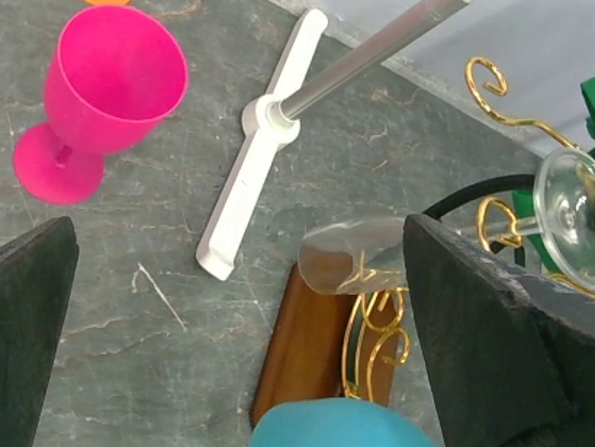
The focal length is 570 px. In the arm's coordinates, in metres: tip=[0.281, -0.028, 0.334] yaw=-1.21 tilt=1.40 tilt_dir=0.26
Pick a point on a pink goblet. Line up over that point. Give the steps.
Pink goblet: at (118, 70)
Going straight down, the gripper lands at: (6, 371)
Offset right in the image ≈ 0.021 m
Offset up in the image ≈ 0.193 m
Image right, in the arm's axes = (cos(yaw), sin(yaw)) = (cos(-1.21), sin(-1.21)) = (0.353, -0.936)
Image up, in the arm's axes = (-sin(yaw), cos(yaw)) = (0.936, 0.353)
Move = offset right × image right + offset up × image up = 0.021 × (0.353, -0.936) + 0.193 × (0.936, 0.353) = (0.188, 0.048) m
Goal = tip + move = (0.281, -0.028) + (0.188, 0.048) = (0.469, 0.020) m
Length of the move = √(0.188² + 0.048²) = 0.194 m
Lined up before moving (within 0.02 m)? 0.194 ≥ 0.02, so no
